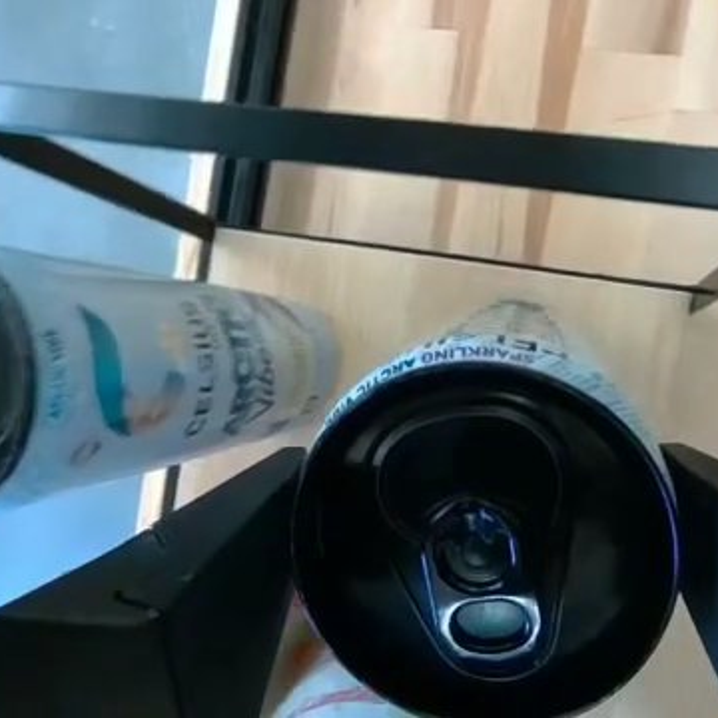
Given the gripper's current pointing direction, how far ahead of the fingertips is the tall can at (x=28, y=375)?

0.5 in

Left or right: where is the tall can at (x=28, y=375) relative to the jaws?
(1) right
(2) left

(2)

